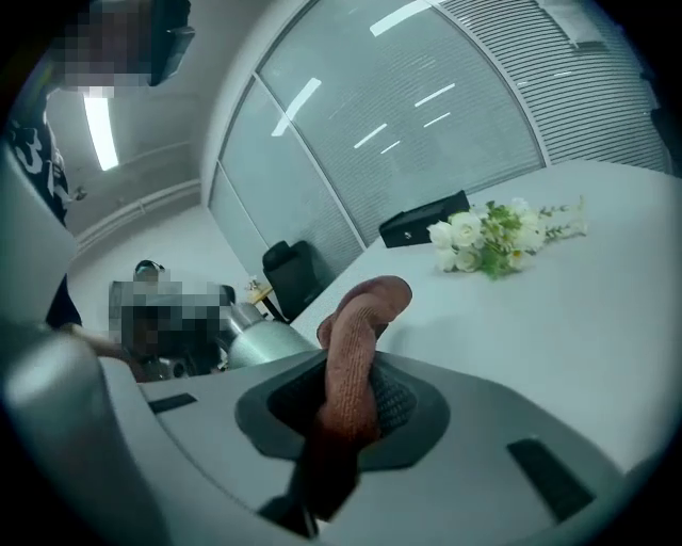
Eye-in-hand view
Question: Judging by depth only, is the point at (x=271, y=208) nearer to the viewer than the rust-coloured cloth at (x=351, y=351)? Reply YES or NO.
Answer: NO

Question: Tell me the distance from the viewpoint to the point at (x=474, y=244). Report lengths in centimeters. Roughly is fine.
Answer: 16 cm

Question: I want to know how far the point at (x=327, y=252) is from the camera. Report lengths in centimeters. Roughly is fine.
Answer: 128 cm

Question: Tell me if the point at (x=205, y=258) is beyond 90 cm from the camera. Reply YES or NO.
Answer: YES

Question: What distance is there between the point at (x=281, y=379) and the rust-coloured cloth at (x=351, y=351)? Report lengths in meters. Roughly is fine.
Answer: 0.04 m

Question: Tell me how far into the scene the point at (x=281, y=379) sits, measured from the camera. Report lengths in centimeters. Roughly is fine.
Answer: 6 cm

